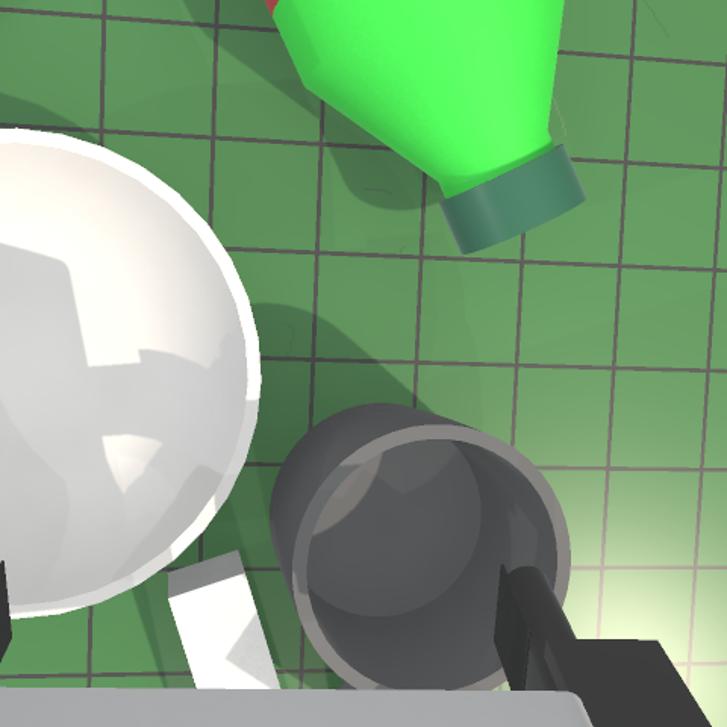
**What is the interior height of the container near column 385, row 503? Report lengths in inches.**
1.8

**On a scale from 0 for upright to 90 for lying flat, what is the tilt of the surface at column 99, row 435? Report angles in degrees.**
90

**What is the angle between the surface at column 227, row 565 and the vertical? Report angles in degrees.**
0

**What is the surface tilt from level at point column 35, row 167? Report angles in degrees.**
55

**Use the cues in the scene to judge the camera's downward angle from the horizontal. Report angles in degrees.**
77

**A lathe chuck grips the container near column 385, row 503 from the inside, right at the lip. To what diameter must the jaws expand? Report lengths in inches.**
2.1

